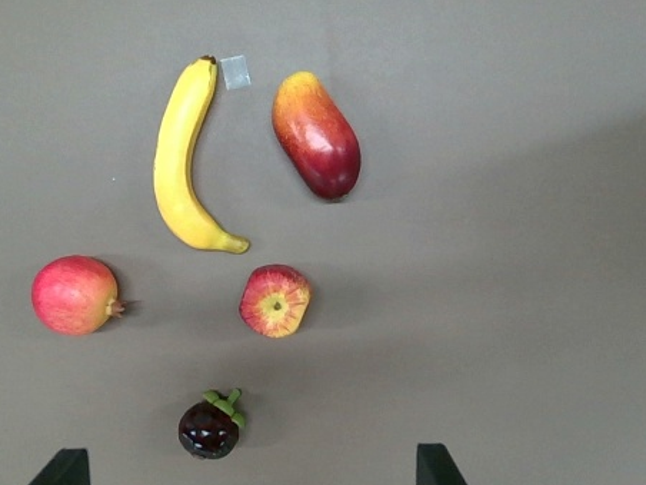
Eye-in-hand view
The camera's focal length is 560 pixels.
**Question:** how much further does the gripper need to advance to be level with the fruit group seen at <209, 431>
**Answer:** About 37.1 cm.

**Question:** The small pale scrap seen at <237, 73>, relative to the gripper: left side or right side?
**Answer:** Left.

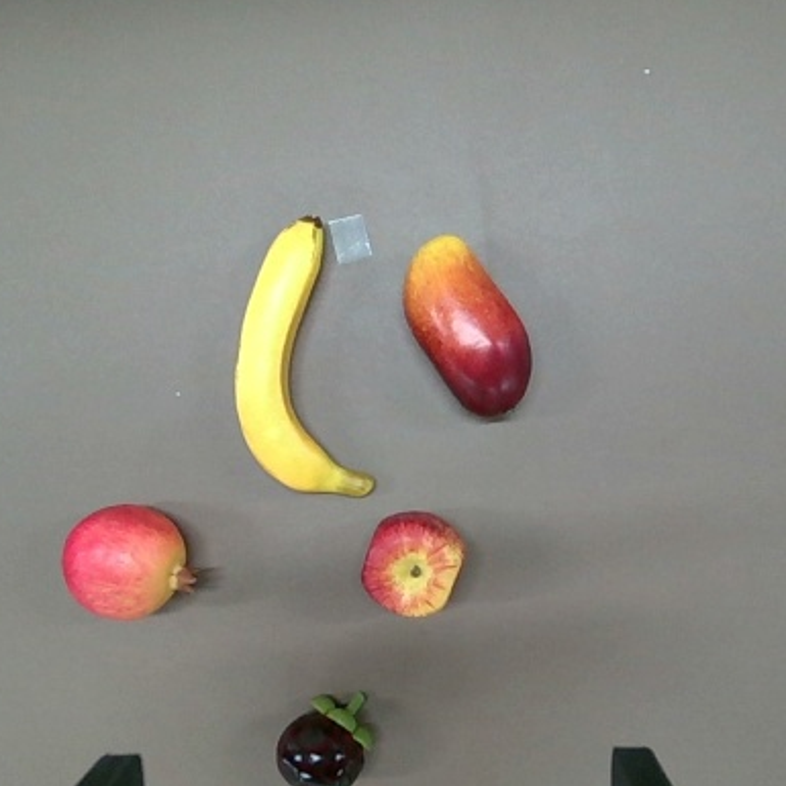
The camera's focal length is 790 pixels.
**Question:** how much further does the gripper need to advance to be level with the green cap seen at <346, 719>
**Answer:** About 37.7 cm.

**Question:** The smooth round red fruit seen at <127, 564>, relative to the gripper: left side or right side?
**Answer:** Left.

